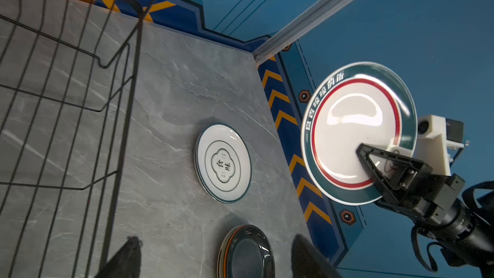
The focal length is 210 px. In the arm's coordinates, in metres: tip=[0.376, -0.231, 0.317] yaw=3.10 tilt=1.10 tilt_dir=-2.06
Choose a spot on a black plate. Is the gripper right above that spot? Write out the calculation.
Black plate: pixel (248, 268)
Going straight down, the gripper lands at: (74, 246)
Error right in the image ≈ 0.325 m
Error up in the image ≈ -0.046 m
Image right, in the arm's axes = (cos(yaw), sin(yaw)) = (cos(3.10), sin(3.10)) = (-0.999, 0.042)
Image up, in the arm's axes = (-sin(yaw), cos(yaw)) = (-0.042, -0.999)
Move = error right * image right + error up * image up = 0.325 * (-0.999, 0.042) + (-0.046) * (-0.042, -0.999) = (-0.323, 0.060) m
New position = tip + move = (0.376, -0.231) + (-0.323, 0.060) = (0.053, -0.171) m
Length of the move = sqrt((-0.323)^2 + 0.060^2) = 0.329 m
Lined up (within 0.02 m)? 0.329 >= 0.02, so no
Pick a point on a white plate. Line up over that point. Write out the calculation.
White plate: pixel (222, 162)
Going straight down, the gripper lands at: (74, 246)
Error right in the image ≈ 0.268 m
Error up in the image ≈ 0.164 m
Image right, in the arm's axes = (cos(yaw), sin(yaw)) = (cos(3.10), sin(3.10)) = (-0.999, 0.042)
Image up, in the arm's axes = (-sin(yaw), cos(yaw)) = (-0.042, -0.999)
Move = error right * image right + error up * image up = 0.268 * (-0.999, 0.042) + 0.164 * (-0.042, -0.999) = (-0.275, -0.153) m
New position = tip + move = (0.376, -0.231) + (-0.275, -0.153) = (0.101, -0.384) m
Length of the move = sqrt((-0.275)^2 + (-0.153)^2) = 0.315 m
Lined up before moving (within 0.02 m)? 0.315 >= 0.02, so no
